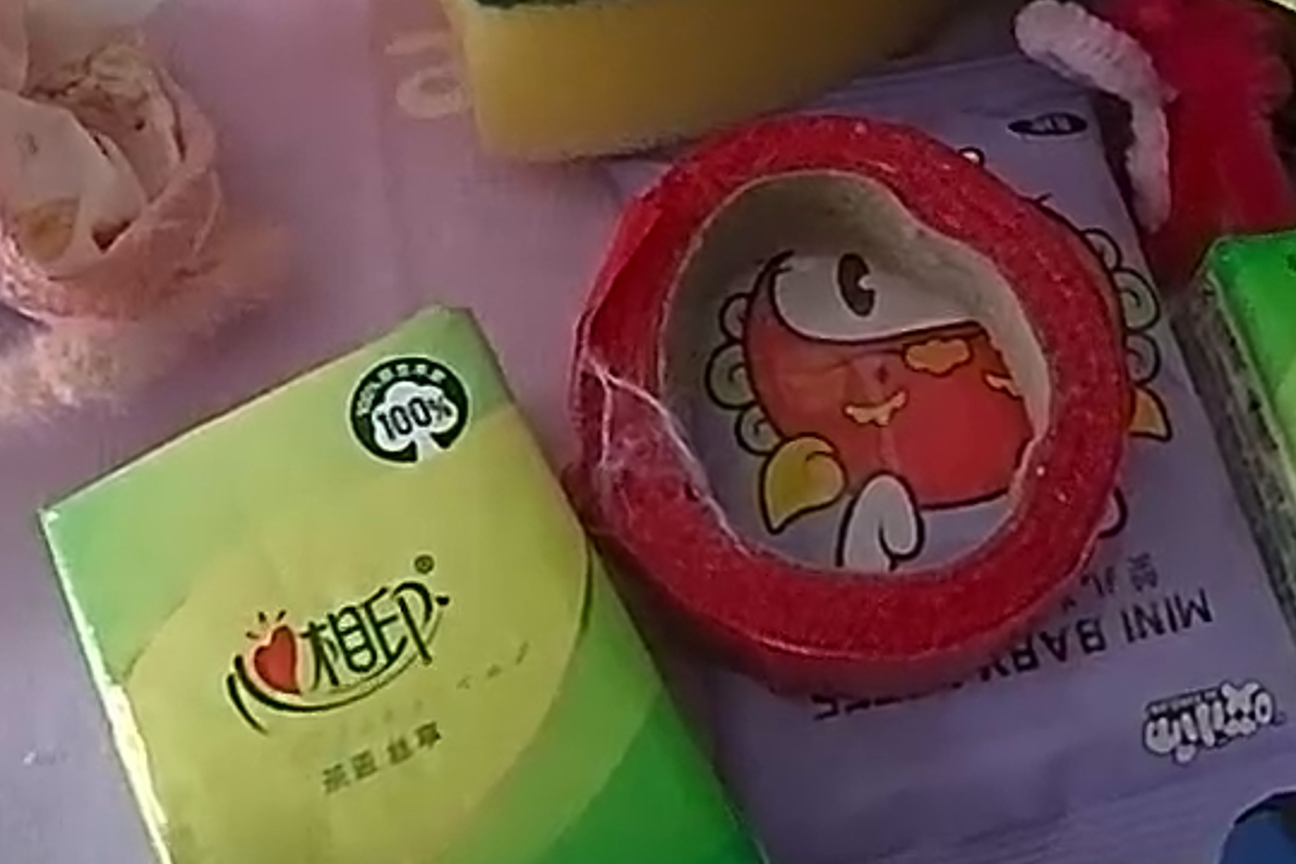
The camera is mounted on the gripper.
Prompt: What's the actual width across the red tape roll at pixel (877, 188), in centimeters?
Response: 5.3 centimeters

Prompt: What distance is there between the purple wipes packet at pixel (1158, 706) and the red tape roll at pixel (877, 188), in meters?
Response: 0.057 meters

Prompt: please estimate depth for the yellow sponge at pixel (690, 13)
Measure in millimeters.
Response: 153 millimeters

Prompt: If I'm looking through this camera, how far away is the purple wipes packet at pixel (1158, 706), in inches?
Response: 5.1 inches

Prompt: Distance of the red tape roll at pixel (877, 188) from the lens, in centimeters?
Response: 14.3 centimeters

